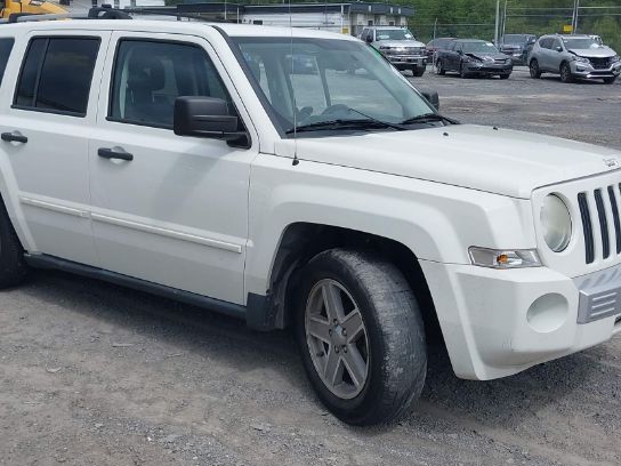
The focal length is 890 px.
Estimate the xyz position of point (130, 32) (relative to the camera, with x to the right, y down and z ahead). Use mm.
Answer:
(-1062, -1184, 5189)

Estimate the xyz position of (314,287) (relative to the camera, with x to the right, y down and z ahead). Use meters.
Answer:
(0.02, 0.26, 4.33)

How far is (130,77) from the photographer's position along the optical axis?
5.15 metres

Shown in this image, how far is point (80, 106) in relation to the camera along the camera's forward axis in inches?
210

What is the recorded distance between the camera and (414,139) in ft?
14.7

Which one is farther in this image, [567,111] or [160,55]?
[567,111]

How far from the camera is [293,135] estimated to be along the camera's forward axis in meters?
4.47

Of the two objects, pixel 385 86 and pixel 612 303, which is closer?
pixel 612 303

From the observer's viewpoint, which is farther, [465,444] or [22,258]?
[22,258]

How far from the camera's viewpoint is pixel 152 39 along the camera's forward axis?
5.08 m

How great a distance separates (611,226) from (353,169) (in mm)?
1219

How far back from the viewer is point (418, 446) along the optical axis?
413 cm

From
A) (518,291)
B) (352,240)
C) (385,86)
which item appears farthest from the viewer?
(385,86)

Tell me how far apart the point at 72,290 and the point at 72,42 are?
1834mm

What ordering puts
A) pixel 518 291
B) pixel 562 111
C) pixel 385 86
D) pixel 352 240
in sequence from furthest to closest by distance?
pixel 562 111, pixel 385 86, pixel 352 240, pixel 518 291

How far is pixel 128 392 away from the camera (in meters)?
4.61

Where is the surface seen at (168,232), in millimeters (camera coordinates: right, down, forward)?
(-784, -3, 4856)

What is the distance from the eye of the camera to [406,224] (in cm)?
393

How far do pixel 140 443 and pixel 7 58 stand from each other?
3097 mm

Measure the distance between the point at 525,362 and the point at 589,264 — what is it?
0.54m

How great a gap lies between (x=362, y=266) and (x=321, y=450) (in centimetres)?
86

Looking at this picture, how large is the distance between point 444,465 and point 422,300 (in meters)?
0.80

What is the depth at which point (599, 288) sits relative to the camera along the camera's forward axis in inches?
156
